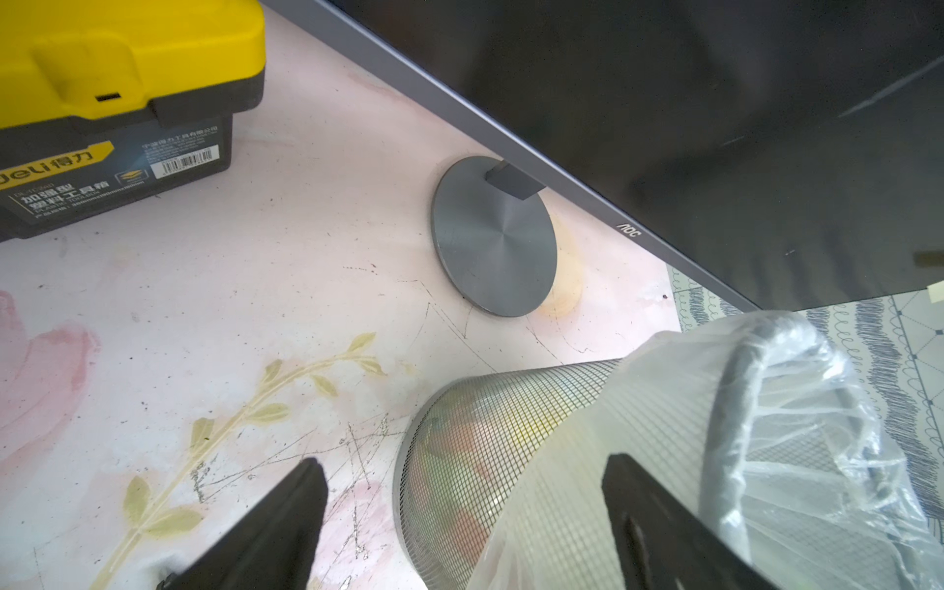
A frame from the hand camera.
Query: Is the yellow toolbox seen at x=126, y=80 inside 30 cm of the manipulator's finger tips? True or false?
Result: True.
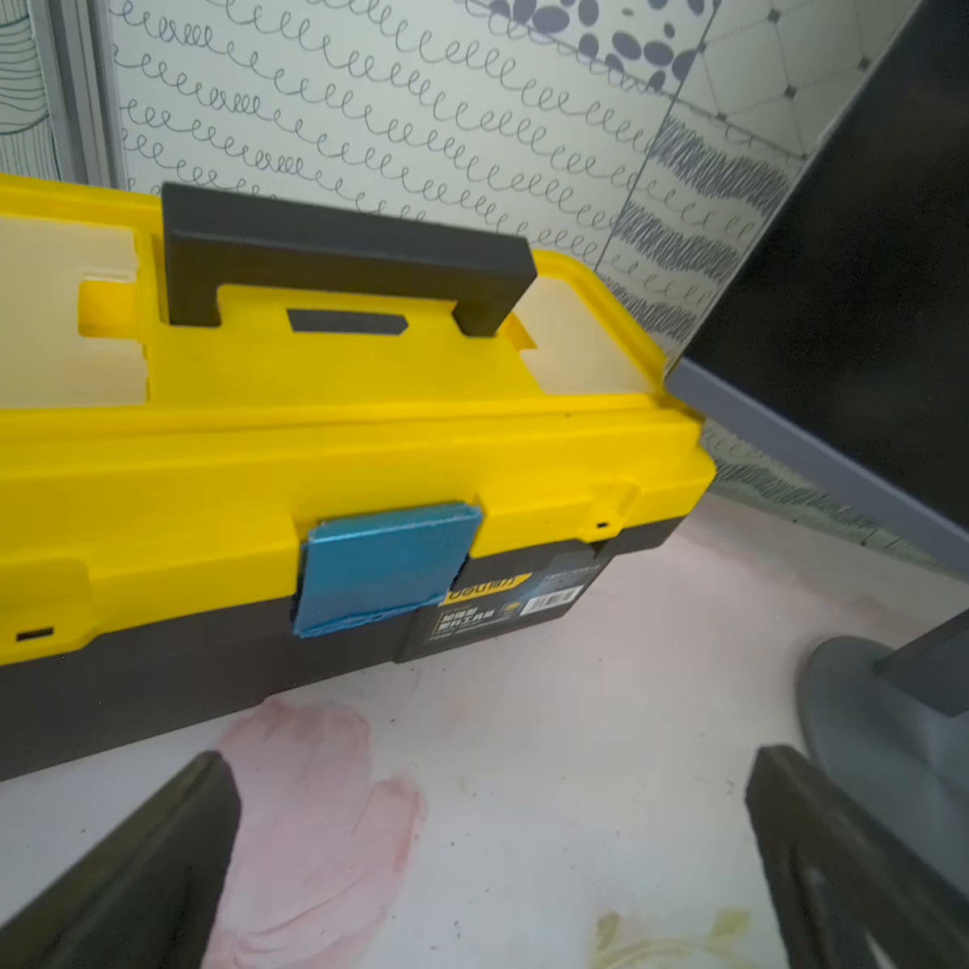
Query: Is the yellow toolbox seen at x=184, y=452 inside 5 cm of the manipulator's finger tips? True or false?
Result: False.
